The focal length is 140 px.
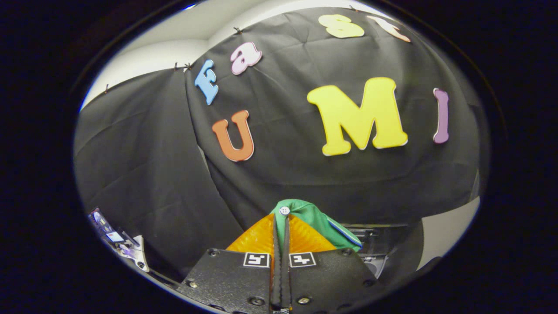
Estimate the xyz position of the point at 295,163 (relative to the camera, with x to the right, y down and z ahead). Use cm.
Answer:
(6.0, 2.6, 65.6)

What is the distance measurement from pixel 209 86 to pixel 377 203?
4.094 ft

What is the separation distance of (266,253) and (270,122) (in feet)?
2.026

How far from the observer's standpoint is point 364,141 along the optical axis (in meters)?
0.476

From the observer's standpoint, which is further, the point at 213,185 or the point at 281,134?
the point at 213,185

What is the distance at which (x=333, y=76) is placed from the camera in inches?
16.85

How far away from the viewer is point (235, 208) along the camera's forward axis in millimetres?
941

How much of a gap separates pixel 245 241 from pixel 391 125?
58.2 cm

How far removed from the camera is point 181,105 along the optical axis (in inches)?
27.80

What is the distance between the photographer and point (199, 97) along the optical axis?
2.482 ft

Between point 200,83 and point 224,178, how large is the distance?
30.97 inches

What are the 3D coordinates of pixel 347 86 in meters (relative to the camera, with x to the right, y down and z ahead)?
(0.242, -0.313, 0.421)

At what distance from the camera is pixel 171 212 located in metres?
0.582

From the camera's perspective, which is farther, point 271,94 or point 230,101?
point 230,101

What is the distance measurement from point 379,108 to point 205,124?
0.949m

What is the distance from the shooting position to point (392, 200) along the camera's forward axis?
20.64 inches

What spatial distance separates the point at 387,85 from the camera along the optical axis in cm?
34.1

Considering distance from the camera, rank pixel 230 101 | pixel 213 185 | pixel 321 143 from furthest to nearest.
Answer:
1. pixel 213 185
2. pixel 230 101
3. pixel 321 143

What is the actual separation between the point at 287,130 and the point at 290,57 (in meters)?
0.398

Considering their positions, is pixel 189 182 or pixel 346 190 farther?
pixel 189 182

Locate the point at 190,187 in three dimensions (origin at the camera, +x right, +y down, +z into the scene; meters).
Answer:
(-0.580, 0.207, 0.721)

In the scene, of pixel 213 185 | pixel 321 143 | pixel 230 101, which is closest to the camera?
pixel 321 143
